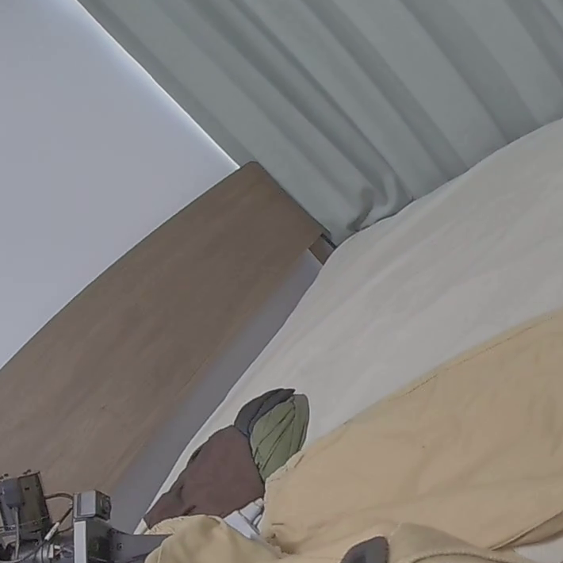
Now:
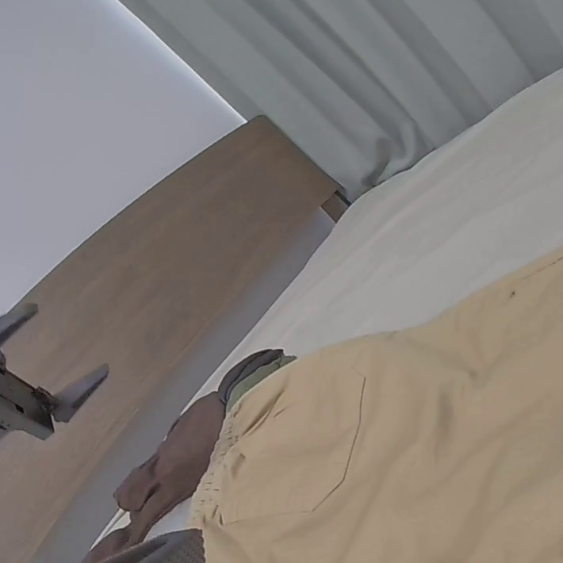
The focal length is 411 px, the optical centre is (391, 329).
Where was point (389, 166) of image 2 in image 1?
[372, 213]
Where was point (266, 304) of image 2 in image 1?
[261, 342]
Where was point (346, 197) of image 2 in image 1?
[332, 240]
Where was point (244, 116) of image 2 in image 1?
[237, 162]
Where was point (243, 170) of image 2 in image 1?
[237, 215]
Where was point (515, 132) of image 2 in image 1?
[488, 198]
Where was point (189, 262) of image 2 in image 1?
[190, 302]
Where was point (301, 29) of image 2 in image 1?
[294, 85]
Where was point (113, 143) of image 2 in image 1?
[115, 186]
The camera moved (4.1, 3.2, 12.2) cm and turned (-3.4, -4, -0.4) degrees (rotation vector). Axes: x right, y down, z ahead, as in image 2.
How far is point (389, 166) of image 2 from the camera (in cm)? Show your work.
Match in image 1: (372, 213)
Lens distortion: too large to triangulate
Depth ≈ 128.6 cm
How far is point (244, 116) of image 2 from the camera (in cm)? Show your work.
Match in image 1: (237, 162)
Lens distortion: too large to triangulate
Depth ≈ 133.1 cm
